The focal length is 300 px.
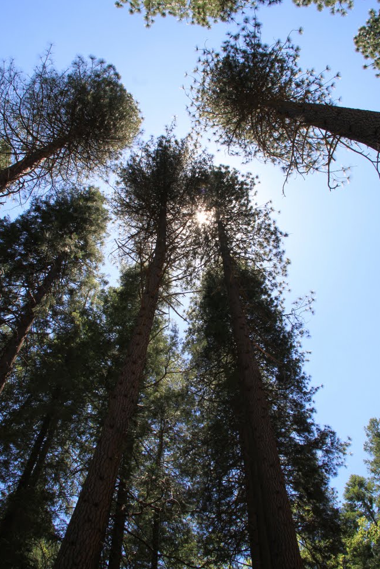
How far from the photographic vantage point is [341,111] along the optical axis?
19.2 ft

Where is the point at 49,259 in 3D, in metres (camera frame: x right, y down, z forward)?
(-4.79, -0.86, 10.22)

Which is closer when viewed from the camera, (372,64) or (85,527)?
(85,527)

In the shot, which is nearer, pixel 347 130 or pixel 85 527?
pixel 85 527

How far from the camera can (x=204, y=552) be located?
243 inches

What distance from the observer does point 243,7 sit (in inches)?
306

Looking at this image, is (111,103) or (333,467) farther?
(111,103)

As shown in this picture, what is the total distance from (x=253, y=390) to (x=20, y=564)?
18.4ft

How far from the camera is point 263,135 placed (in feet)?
25.3

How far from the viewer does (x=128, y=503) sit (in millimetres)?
6979

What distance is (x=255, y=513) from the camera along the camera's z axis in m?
5.87

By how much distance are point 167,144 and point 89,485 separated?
8.97 m

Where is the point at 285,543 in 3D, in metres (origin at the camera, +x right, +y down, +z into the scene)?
(1.41, 3.84, 4.42)

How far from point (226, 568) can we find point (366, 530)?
1509 cm

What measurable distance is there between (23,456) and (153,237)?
670cm

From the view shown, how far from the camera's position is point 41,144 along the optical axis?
27.6 ft

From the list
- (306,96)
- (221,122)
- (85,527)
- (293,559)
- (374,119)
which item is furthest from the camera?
(221,122)

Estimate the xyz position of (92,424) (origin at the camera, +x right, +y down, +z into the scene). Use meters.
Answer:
(-2.59, 3.73, 7.92)

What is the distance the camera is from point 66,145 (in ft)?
31.1

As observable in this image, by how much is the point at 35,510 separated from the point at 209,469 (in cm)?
386

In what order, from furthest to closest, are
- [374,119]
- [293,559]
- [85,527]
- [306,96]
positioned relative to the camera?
[306,96] > [374,119] > [293,559] > [85,527]

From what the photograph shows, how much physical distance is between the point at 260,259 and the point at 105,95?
733 cm

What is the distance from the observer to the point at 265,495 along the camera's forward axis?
5098 mm
